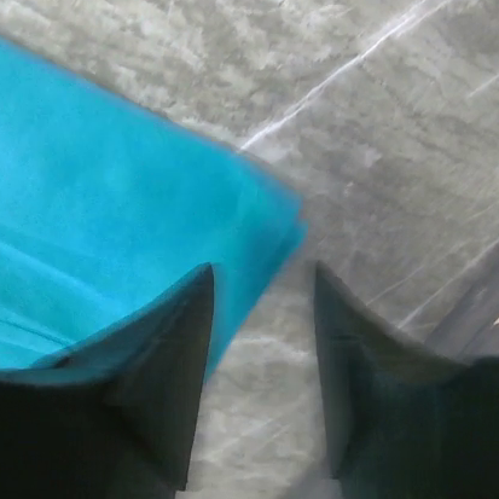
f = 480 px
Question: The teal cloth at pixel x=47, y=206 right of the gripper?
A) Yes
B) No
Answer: B)

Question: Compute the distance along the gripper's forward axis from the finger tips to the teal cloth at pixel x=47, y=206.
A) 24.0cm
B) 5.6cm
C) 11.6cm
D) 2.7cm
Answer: D)

